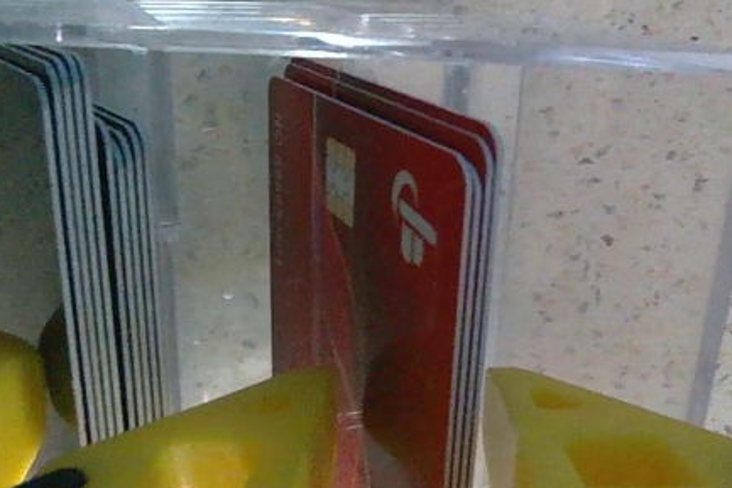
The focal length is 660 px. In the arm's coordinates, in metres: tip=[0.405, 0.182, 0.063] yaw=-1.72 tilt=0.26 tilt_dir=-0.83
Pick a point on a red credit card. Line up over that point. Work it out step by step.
Red credit card: at (372, 201)
Where the gripper would land: (409, 399)
Gap right in the image ≈ -0.004 m
Gap up in the image ≈ 0.029 m
Image right, in the arm's axes = (cos(yaw), sin(yaw)) = (cos(-1.72), sin(-1.72)) = (-0.149, -0.989)
Image up, in the arm's axes = (-sin(yaw), cos(yaw)) = (0.989, -0.149)
Move = gap right × image right + gap up × image up = -0.004 × (-0.149, -0.989) + 0.029 × (0.989, -0.149) = (0.029, 0.000) m
Goal = tip + move = (0.405, 0.182) + (0.029, 0.000) = (0.434, 0.182) m
Distance to move = √(0.029² + 0.000²) = 0.029 m
Lined up before moving (within 0.02 m)? 0.029 ≥ 0.02, so no
